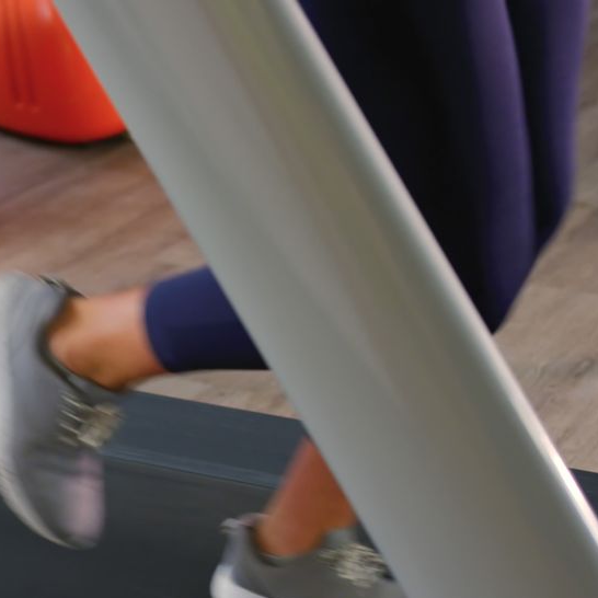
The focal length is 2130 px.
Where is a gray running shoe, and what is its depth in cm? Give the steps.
Position in the image: (38, 413)
Edges: (6, 276), (75, 548)
Size in the image = √((75 − 6)² + (548 − 276)²) = 281 px
Real size ≈ 25.3 cm
Distance = focal length × real size / size in the image = 2130 × 25.3 / 281 = 191.8 cm
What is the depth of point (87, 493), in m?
1.972
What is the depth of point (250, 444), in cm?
247.3
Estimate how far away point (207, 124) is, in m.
1.409
